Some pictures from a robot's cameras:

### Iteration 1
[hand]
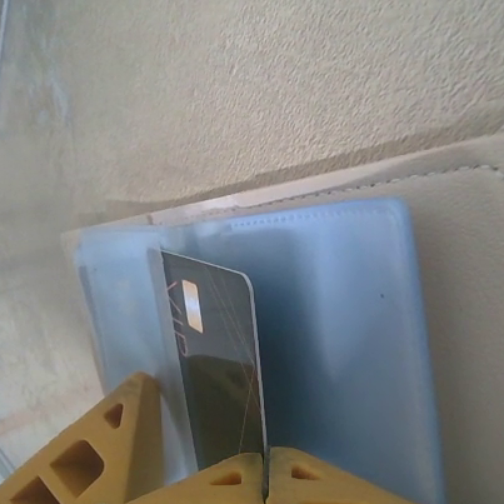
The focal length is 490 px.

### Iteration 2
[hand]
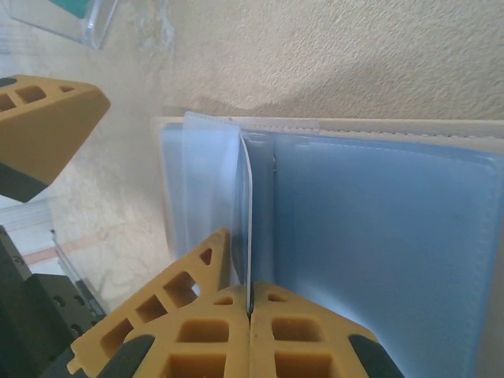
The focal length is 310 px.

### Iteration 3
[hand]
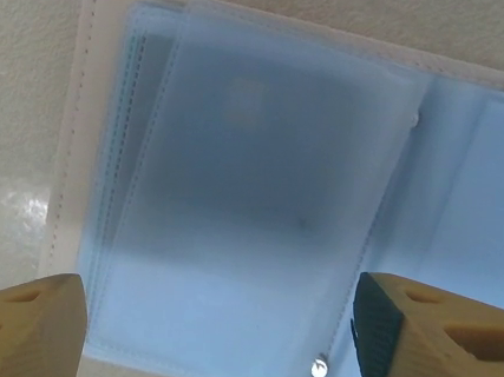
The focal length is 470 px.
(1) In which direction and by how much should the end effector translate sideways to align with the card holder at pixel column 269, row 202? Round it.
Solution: Right by 0.01 m
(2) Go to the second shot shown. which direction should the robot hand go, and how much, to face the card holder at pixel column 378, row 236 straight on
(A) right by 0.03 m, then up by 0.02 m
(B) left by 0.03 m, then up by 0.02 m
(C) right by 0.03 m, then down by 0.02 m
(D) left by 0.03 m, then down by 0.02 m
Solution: A
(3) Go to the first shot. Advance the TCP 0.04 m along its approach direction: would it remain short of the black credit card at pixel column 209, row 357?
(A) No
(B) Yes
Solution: A
